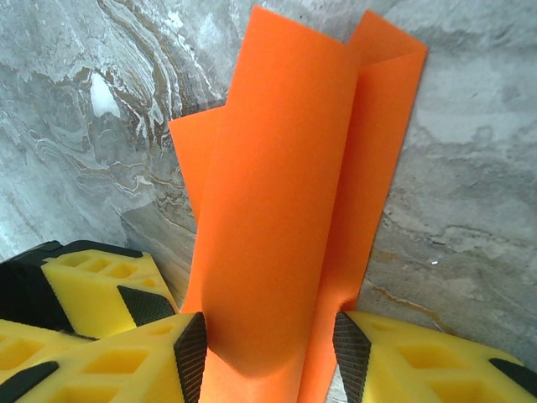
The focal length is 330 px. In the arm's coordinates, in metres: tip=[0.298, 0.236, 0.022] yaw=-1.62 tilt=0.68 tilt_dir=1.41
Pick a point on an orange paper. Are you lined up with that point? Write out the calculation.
Orange paper: at (392, 56)
Where the gripper would land if lowered straight down: (273, 326)
Offset right in the picture ≈ 0.023 m
Offset up in the picture ≈ 0.069 m
Picture right, in the arm's axes = (cos(yaw), sin(yaw)) = (cos(-1.62), sin(-1.62)) = (-0.049, -0.999)
Picture up, in the arm's axes = (-sin(yaw), cos(yaw)) = (0.999, -0.049)
Move = offset right · picture right + offset up · picture up = 0.023 · (-0.049, -0.999) + 0.069 · (0.999, -0.049) = (0.068, -0.026) m
Target = tip + move = (0.298, 0.236) + (0.068, -0.026) = (0.366, 0.210) m
Distance to move = √(0.068² + (-0.026)²) = 0.073 m
Lined up (within 0.02 m)? 0.073 ≥ 0.02, so no
